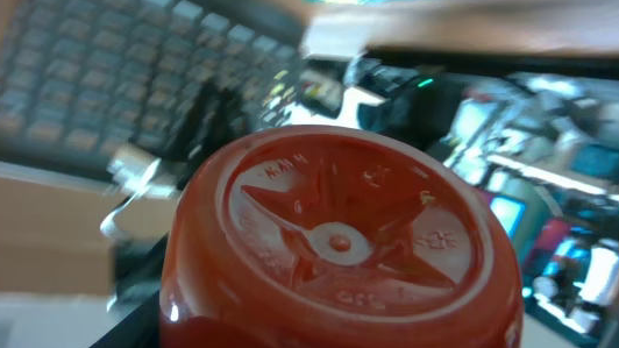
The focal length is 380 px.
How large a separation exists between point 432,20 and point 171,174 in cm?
28.3

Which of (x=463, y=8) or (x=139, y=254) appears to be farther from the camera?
(x=139, y=254)

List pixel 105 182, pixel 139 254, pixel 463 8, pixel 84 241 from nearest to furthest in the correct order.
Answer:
pixel 463 8
pixel 139 254
pixel 105 182
pixel 84 241

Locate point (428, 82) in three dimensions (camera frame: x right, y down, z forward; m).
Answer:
(0.137, -0.106, 0.434)

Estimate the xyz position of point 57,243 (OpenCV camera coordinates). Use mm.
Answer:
(-576, 160, 845)

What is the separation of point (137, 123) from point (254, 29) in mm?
191

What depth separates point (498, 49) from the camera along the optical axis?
1.173 ft

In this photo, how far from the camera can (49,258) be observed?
2.776 ft

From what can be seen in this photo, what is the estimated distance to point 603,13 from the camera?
0.228 m

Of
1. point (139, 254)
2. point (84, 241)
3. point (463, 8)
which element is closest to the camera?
point (463, 8)

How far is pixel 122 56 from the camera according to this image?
16.46 inches

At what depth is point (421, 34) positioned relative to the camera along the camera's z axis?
0.394 m

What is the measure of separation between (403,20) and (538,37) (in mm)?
121

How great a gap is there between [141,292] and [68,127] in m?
0.208

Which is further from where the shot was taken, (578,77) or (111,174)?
(111,174)

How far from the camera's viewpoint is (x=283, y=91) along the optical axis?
1.732 feet

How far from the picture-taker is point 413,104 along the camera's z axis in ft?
1.469

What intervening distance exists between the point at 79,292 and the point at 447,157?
0.907m

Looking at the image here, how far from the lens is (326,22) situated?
0.481m

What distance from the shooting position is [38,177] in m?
0.393

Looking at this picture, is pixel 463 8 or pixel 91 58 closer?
pixel 463 8

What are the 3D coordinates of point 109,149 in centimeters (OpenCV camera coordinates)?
(-23.2, -2.8, 42.8)

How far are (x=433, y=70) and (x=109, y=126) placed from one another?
37.7 centimetres
